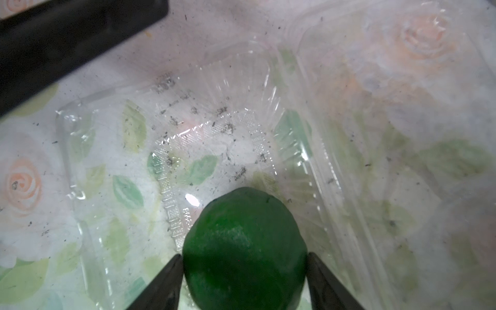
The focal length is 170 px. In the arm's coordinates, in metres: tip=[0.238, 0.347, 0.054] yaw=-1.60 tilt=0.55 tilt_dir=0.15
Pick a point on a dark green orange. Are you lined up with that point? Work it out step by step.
Dark green orange: pixel (243, 247)
Spot straight below the gripper: (244, 260)
Error right in the picture ≈ 0.002 m
Error up in the picture ≈ 0.012 m
Picture right, in the arm's axes = (cos(yaw), sin(yaw)) = (cos(-1.60), sin(-1.60)) = (-0.029, -1.000)
Picture up, in the arm's axes = (-sin(yaw), cos(yaw)) = (1.000, -0.029)
Move = error right × picture right + error up × picture up = 0.002 × (-0.029, -1.000) + 0.012 × (1.000, -0.029) = (0.012, -0.002) m
Target = tip + move = (0.238, 0.347) + (0.012, -0.002) = (0.250, 0.345) m
Length of the move = √(0.012² + (-0.002)²) = 0.012 m
Lined up (within 0.02 m)? 0.012 < 0.02, so yes
